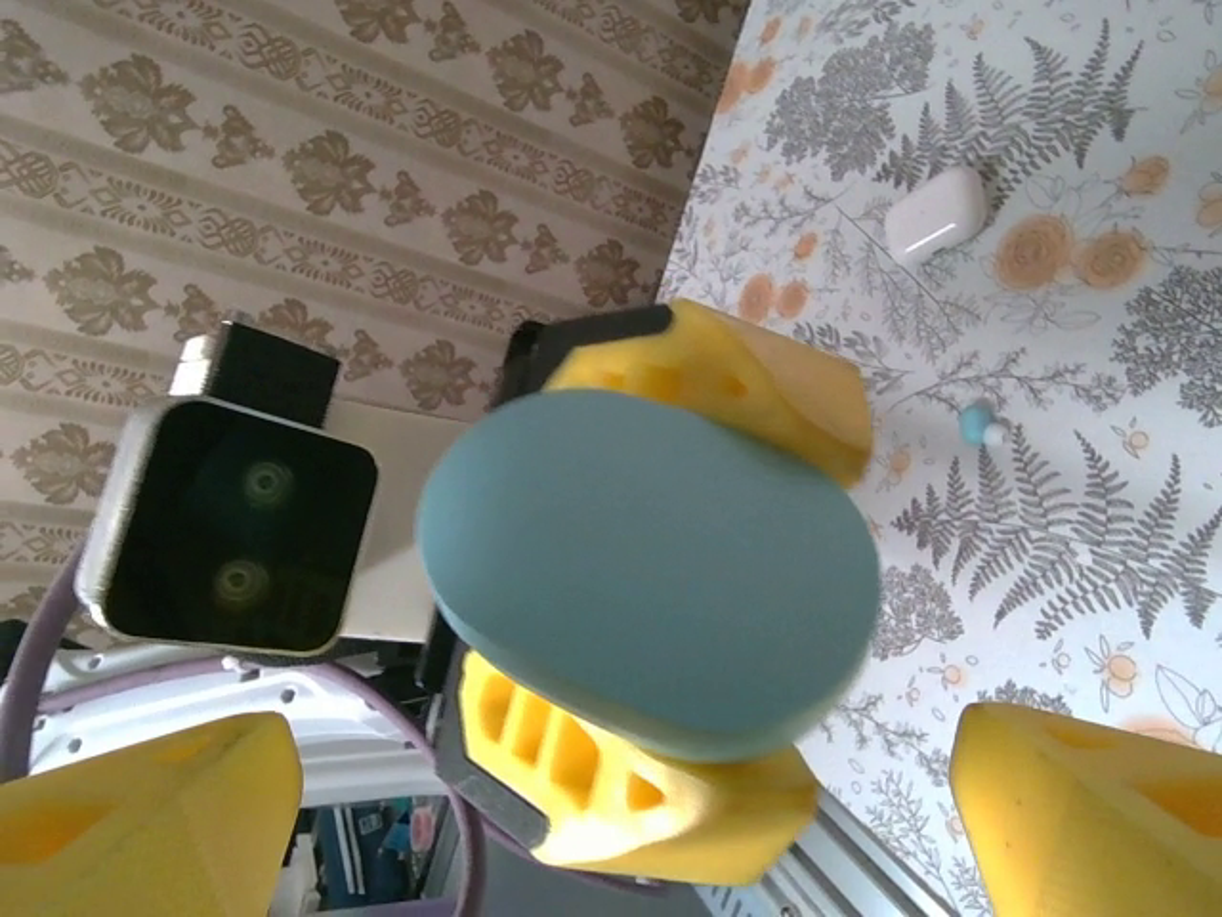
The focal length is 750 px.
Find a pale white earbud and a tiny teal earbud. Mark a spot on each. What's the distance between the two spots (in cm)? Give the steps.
Pale white earbud: at (936, 213), depth ≈ 42.0 cm
Tiny teal earbud: at (978, 423), depth ≈ 38.8 cm
Gap across the image ≈ 12.1 cm
Depth gap = 42.0 − 38.8 = 3.2 cm
Distance = √(gap across the image² + depth gap²) = √(12.1² + 3.2²) = 12.5 cm
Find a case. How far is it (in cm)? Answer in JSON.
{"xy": [650, 575], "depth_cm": 8.3}
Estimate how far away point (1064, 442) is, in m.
0.357
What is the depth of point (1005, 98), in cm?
41.8
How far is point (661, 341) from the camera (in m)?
0.117
